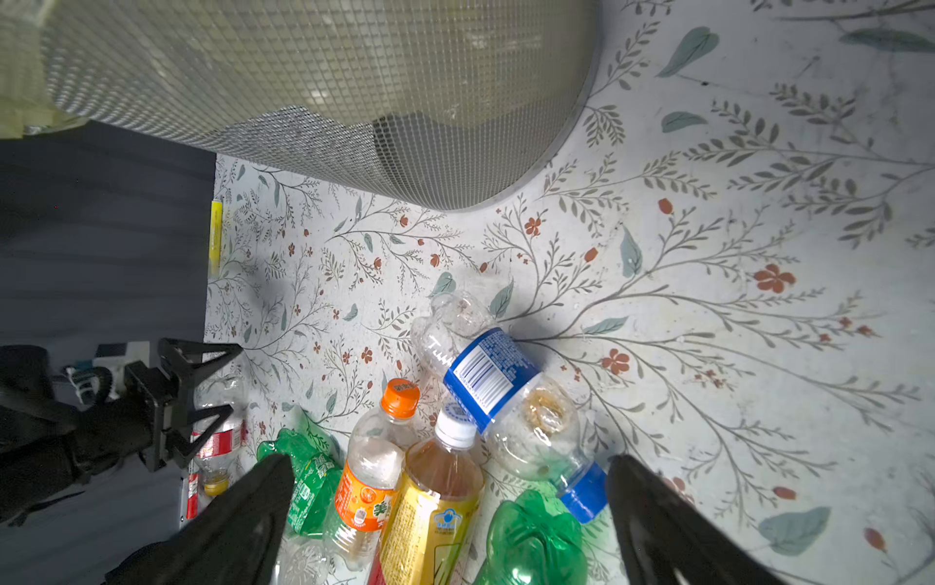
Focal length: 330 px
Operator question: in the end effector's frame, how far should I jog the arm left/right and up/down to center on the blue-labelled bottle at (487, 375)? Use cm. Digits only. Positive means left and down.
-2.0, 5.1
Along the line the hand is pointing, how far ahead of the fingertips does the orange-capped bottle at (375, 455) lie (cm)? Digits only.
12.0
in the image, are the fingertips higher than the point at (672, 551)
yes
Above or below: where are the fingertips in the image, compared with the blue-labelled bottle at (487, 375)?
below
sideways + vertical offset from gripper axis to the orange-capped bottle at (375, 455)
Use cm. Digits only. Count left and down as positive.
6.6, 14.8
